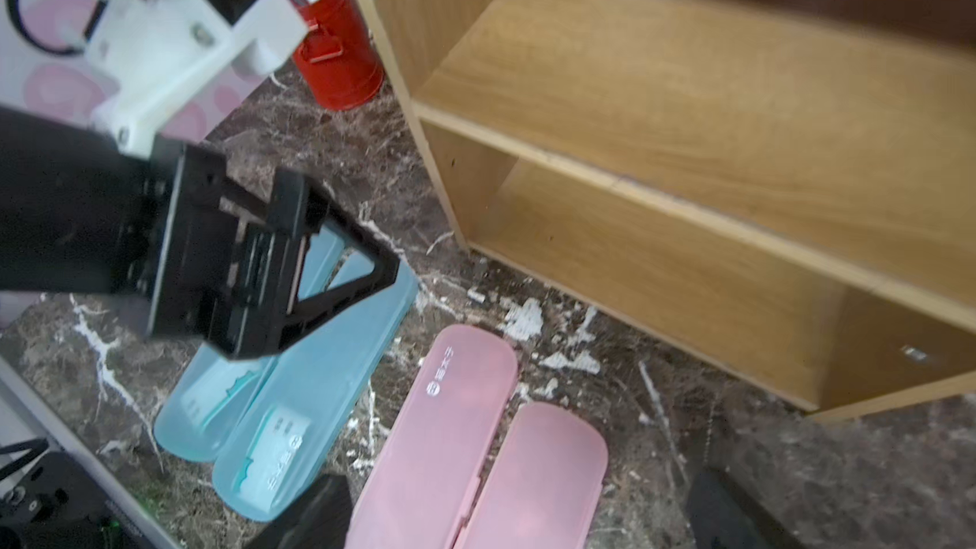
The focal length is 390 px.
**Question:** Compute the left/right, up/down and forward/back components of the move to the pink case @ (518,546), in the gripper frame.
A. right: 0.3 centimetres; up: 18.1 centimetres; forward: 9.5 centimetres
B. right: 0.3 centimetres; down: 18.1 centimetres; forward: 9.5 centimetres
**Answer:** B. right: 0.3 centimetres; down: 18.1 centimetres; forward: 9.5 centimetres

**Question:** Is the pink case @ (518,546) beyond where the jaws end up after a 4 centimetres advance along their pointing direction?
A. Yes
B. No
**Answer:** A. Yes

